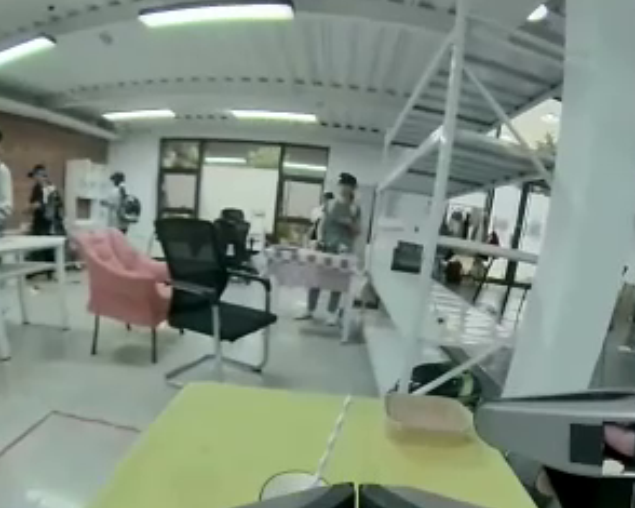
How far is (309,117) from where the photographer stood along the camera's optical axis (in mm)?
4539

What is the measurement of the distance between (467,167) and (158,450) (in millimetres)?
1790

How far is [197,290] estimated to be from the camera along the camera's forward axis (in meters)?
1.587

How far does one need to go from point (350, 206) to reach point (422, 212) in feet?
9.091

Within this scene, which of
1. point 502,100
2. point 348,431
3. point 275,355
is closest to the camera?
point 348,431

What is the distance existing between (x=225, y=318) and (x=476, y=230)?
499.4 centimetres

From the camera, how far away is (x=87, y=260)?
1.989 metres

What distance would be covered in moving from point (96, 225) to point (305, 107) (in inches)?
154.11

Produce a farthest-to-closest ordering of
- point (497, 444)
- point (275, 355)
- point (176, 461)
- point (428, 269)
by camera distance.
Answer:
point (275, 355)
point (428, 269)
point (176, 461)
point (497, 444)

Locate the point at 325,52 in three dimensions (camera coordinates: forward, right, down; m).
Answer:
(3.320, 0.044, -2.128)

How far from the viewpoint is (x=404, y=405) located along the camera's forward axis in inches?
22.01

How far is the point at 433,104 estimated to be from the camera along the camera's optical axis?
1904 millimetres

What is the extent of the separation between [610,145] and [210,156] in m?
5.331

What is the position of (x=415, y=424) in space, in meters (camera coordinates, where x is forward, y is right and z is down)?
(0.536, 0.182, 0.316)

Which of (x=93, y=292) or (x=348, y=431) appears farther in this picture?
(x=93, y=292)

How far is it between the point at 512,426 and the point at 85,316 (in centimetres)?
353.0

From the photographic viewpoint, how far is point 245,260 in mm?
4830

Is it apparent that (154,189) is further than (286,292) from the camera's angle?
Yes

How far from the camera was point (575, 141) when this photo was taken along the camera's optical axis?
37.54 inches

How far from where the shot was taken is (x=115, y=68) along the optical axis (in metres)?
3.741

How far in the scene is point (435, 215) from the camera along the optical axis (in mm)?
1176

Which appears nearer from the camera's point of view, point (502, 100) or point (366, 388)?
point (502, 100)

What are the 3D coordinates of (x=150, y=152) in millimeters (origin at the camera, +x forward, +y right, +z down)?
(5415, -2840, -1795)
